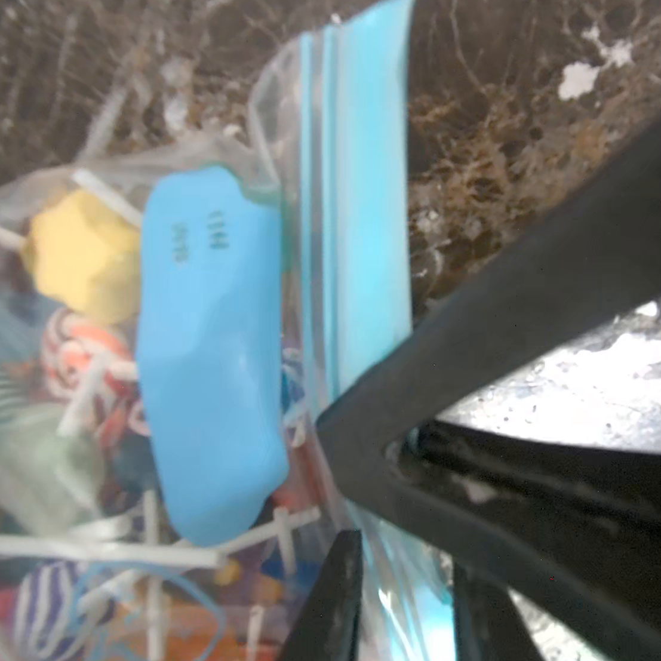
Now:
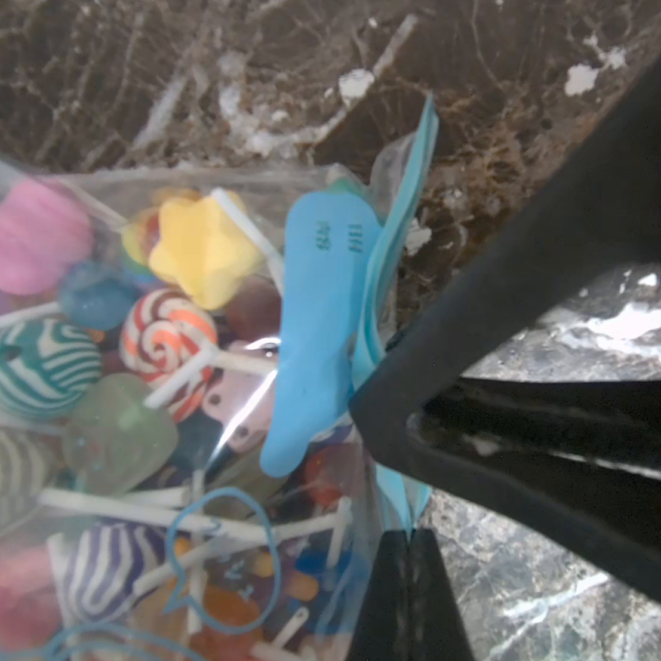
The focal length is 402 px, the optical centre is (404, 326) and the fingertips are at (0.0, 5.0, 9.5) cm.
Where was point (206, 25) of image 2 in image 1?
[147, 28]
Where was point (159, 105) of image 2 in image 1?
[98, 121]
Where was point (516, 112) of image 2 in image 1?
[501, 121]
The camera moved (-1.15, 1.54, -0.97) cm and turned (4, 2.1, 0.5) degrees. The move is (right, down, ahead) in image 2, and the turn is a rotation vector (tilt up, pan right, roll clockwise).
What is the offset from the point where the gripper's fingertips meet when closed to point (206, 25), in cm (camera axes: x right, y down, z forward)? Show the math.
Match in image 1: (147, 28)
Lens distortion: small
Corrected for the turn = (147, 28) rotated by (-4, -2.1, -0.5) degrees = (136, 65)
Shift in x = 136 - 206 = -70 px
Pixels from centre = 136 - 404 = -268 px
Depth = (focal length * move right - pixels from centre * move ahead) / shift = (402 * (-1.15) - (-268) * (-0.97)) / (-70) = (-462.3 - 259.96) / (-70) = -722.26 / (-70) = 10.3 cm
Right of the camera ~ -5.1 cm
Down from the camera ~ -7.2 cm
Offset = (right, down, depth) - fingertips = (-5.1, -7.2, 10.3) - (0.0, 5.0, 9.5) = (-5.1, -12.2, 0.8) cm
Between the fingers? no
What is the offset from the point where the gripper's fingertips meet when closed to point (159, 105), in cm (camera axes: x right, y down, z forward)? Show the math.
Match in image 1: (98, 121)
Lens distortion: small
Corrected for the turn = (98, 121) rotated by (-4, -2.1, -0.5) degrees = (83, 153)
Shift in x = 83 - 159 = -76 px
Pixels from centre = 83 - 404 = -321 px
Depth = (focal length * move right - pixels from centre * move ahead) / shift = (402 * (-1.15) - (-321) * (-0.97)) / (-76) = (-462.3 - 311.37) / (-76) = -773.67 / (-76) = 10.2 cm
Right of the camera ~ -6.3 cm
Down from the camera ~ -5.3 cm
Offset = (right, down, depth) - fingertips = (-6.3, -5.3, 10.2) - (0.0, 5.0, 9.5) = (-6.3, -10.3, 0.7) cm
Between the fingers? no
